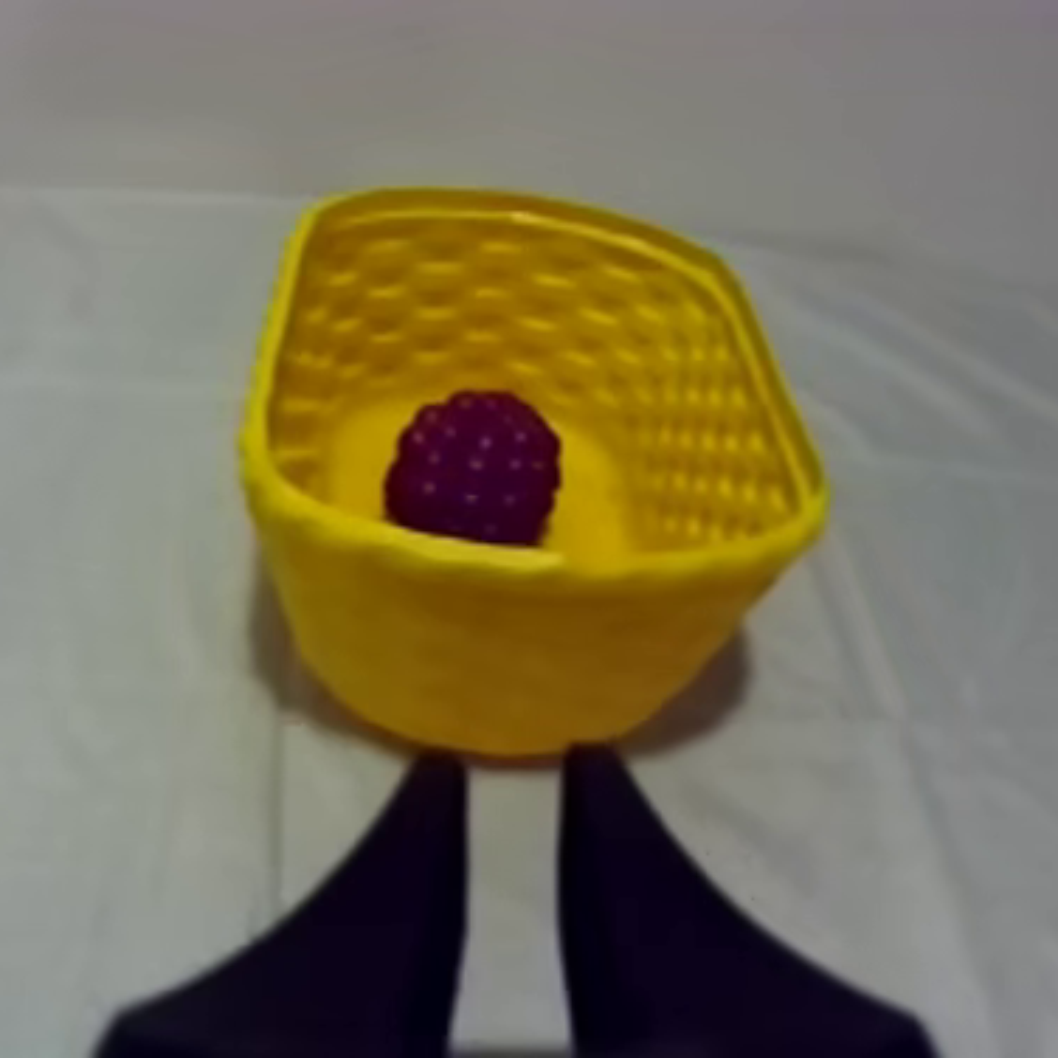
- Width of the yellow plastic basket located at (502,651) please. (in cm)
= 15.8
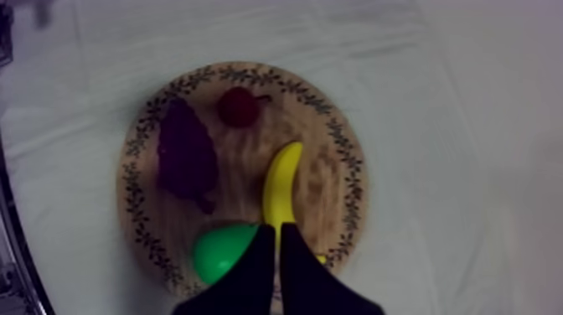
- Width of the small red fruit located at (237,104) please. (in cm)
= 4.6
